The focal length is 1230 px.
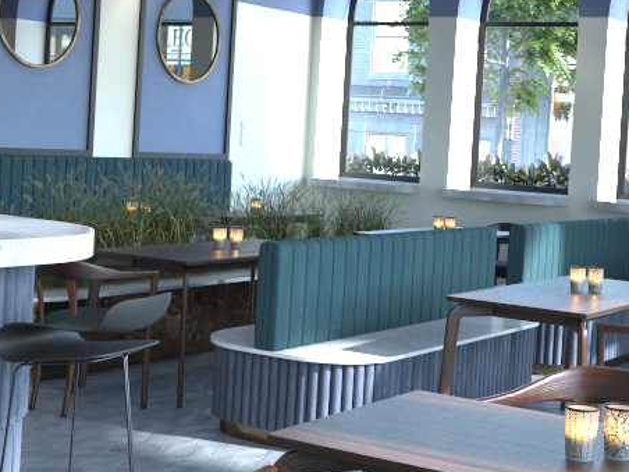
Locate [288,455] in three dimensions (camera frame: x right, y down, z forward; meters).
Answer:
(-0.06, 0.51, 2.93)

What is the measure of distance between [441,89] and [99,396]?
6.29 meters

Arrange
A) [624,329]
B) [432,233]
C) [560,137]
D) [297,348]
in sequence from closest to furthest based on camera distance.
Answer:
1. [624,329]
2. [297,348]
3. [432,233]
4. [560,137]

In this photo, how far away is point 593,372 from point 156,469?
2267 millimetres

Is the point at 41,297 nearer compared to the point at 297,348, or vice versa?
the point at 297,348

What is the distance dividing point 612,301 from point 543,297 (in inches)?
12.8

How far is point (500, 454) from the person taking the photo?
2.81 m

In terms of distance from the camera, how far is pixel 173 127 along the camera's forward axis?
11355 millimetres

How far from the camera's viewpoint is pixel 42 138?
10.1m

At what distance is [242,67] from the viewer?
1207cm

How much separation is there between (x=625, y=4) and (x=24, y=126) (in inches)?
218

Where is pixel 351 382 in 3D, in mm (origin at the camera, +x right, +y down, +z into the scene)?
(171, 660, 5650)

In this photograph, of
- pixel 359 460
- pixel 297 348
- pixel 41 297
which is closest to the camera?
pixel 359 460

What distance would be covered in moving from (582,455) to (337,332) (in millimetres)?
3392

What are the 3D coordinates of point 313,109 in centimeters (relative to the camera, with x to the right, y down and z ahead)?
(0, -133, 1299)

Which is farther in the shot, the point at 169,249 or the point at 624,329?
the point at 169,249

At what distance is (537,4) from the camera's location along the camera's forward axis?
39.3 ft

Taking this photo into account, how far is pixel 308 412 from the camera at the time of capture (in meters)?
5.67

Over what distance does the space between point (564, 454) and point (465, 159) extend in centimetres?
966

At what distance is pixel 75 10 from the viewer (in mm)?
10240

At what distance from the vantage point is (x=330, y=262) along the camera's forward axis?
602 centimetres

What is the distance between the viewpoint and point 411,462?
2715mm
